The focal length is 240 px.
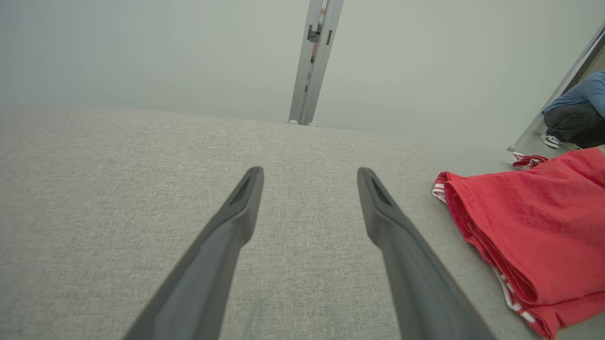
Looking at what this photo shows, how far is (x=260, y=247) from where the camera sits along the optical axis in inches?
7.54

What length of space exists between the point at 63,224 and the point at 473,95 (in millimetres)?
1048

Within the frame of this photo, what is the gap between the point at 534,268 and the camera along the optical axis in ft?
0.681

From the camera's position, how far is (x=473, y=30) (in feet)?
2.146

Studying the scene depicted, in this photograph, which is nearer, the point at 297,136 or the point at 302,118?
the point at 297,136

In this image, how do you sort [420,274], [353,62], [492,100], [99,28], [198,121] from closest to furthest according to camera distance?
[420,274] → [198,121] → [99,28] → [353,62] → [492,100]

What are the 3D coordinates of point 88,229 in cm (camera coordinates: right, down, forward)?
(-16.3, 4.6, 17.2)

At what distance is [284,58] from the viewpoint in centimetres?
59.1

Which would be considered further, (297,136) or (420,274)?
(297,136)

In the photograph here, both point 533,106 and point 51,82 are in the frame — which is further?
point 533,106

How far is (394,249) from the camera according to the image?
0.241 ft

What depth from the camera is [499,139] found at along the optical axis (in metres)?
0.953

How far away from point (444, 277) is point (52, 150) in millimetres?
349

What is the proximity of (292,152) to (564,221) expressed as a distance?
313mm

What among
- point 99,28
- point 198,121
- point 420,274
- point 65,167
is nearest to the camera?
point 420,274

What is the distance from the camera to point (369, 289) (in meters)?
0.182

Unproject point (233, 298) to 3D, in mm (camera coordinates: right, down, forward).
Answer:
(-46, 87, 158)

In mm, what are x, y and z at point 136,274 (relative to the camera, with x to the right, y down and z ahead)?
(-112, 71, 157)

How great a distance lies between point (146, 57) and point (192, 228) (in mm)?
529

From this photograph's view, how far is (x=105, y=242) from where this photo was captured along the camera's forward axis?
6.64 inches

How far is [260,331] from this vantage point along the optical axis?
14.8 cm

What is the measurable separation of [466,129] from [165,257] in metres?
1.042

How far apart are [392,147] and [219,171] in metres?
0.283
